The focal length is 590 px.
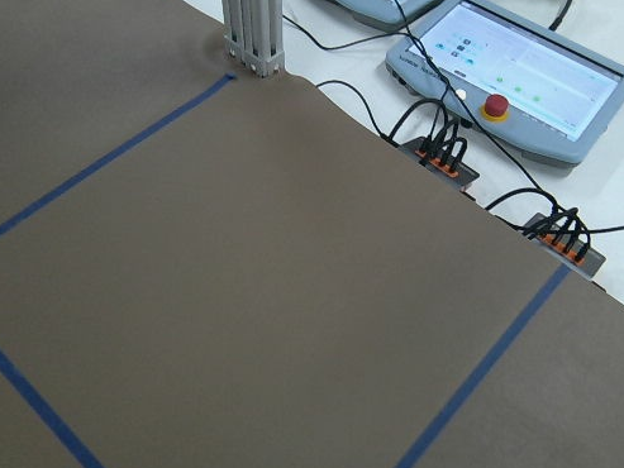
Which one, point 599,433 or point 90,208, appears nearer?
point 599,433

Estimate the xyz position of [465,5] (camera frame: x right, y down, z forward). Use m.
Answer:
(0.236, -0.351, 0.898)

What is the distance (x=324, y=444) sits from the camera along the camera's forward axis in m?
0.443

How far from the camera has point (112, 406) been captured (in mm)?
454

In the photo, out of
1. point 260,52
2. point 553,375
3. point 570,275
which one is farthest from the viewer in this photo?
point 260,52

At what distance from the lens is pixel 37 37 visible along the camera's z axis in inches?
27.33

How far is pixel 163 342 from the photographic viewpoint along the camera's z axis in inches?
19.15

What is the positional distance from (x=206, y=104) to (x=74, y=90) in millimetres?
142

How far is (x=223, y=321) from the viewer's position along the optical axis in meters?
0.499

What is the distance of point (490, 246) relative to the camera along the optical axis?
556mm

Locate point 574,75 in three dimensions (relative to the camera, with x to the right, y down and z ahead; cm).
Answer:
(37.3, -22.6, 81.9)

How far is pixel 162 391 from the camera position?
0.463 meters

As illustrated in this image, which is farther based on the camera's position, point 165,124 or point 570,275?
point 165,124

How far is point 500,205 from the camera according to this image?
2.335 ft

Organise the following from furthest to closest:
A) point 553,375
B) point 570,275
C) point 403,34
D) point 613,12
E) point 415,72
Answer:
point 613,12, point 403,34, point 415,72, point 570,275, point 553,375

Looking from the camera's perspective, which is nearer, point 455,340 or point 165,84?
point 455,340

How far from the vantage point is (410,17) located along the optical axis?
2.880 ft

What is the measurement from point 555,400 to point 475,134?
40.2 cm

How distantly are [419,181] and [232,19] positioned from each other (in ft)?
0.841

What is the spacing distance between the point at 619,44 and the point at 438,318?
668 millimetres

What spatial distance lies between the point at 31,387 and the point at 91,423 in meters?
0.058

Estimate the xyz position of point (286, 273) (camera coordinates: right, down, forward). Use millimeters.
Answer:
(-23, 36, 529)

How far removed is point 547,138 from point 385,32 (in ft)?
0.979
